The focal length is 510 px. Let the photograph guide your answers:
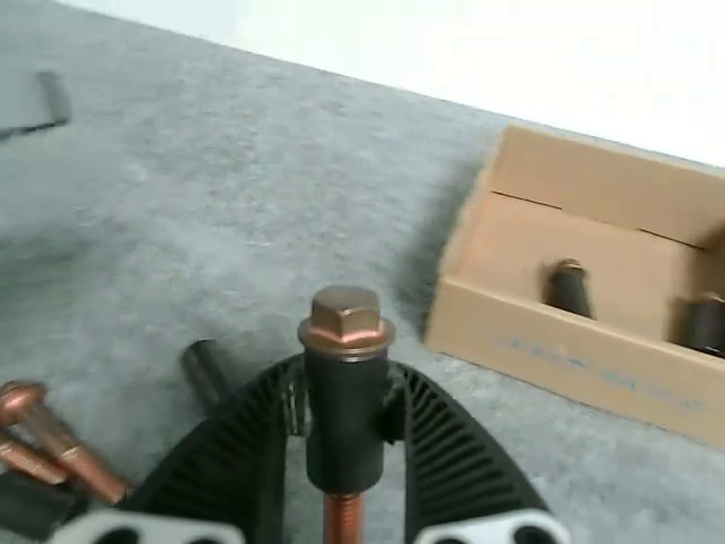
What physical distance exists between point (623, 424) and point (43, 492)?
236 mm

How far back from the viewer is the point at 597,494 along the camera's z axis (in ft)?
0.675

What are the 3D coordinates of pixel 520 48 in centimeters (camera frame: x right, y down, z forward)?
(11.4, -17.6, 40.3)

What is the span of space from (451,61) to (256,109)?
0.167m

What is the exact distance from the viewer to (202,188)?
1.106ft

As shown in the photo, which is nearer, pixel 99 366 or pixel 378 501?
pixel 378 501

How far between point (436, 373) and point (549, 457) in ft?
0.197

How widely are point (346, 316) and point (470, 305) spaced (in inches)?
5.11

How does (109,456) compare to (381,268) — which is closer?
(109,456)

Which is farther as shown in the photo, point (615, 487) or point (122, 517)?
point (615, 487)

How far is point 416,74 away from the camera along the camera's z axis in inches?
17.69

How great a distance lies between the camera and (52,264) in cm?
27.8

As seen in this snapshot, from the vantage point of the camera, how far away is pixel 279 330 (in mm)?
256

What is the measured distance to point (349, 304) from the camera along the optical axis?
106 millimetres

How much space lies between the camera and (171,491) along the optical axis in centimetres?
7.9

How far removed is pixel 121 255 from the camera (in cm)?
28.7

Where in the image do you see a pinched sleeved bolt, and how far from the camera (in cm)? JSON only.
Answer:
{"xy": [343, 424], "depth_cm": 10.9}

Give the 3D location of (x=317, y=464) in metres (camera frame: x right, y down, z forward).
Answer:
(-0.013, 0.043, 0.115)
